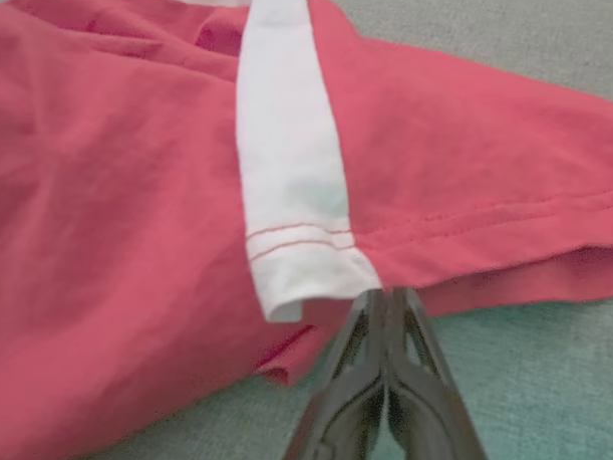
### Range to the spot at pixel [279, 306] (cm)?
10.0 cm.

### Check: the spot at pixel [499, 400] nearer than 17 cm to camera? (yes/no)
Yes.

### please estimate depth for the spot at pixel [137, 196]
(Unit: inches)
5.2 in.

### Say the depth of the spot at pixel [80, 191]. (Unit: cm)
13.0 cm.

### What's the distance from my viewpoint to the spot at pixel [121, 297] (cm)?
11.9 cm.

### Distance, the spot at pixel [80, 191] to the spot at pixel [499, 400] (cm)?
11.5 cm.

